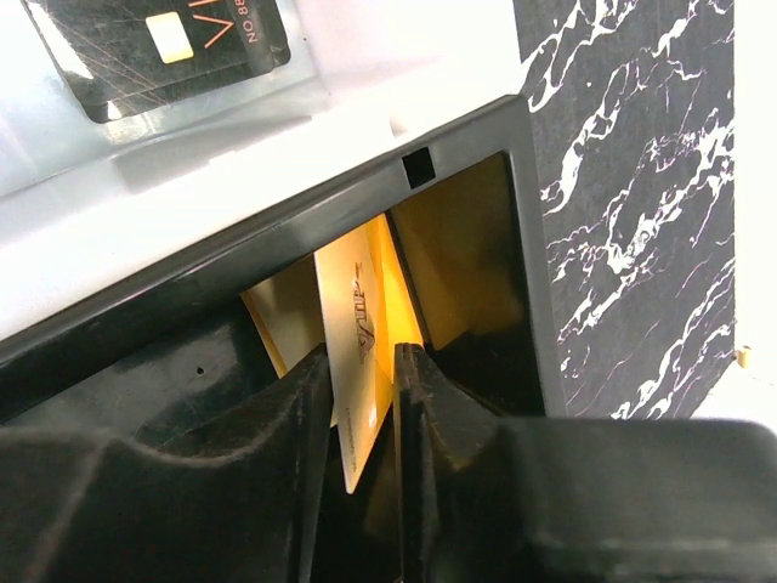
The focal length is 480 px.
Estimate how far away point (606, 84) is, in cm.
24.6
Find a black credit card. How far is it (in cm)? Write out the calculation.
Pixel: (134, 57)
Endpoints: (56, 61), (288, 61)
Apparent size = 288 - 56 = 232 px
Actual size: about 6.1 cm
Distance from the camera = focal length * actual size / apparent size = 480 * 6.1 / 232 = 12.6 cm
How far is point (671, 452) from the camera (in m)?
0.033
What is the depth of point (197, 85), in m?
0.133
